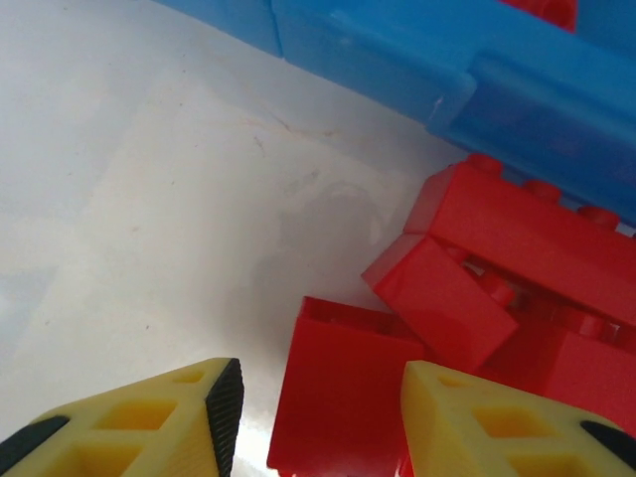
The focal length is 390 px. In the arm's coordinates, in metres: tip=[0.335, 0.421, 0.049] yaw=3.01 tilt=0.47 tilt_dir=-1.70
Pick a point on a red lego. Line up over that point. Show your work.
Red lego: pixel (343, 397)
Going straight down, the gripper lands at: (321, 377)
Error right in the image ~ 0.005 m
Error up in the image ~ -0.004 m
Image right, in the arm's axes = (cos(yaw), sin(yaw)) = (cos(3.01), sin(3.01)) = (-0.991, 0.131)
Image up, in the arm's axes = (-sin(yaw), cos(yaw)) = (-0.131, -0.991)
Move = error right * image right + error up * image up = 0.005 * (-0.991, 0.131) + (-0.004) * (-0.131, -0.991) = (-0.004, 0.005) m
Target = tip + move = (0.335, 0.421) + (-0.004, 0.005) = (0.331, 0.426) m
Distance to move = sqrt((-0.004)**2 + 0.005**2) = 0.006 m
Lined up before moving (within 0.02 m)? 0.006 < 0.02, so yes
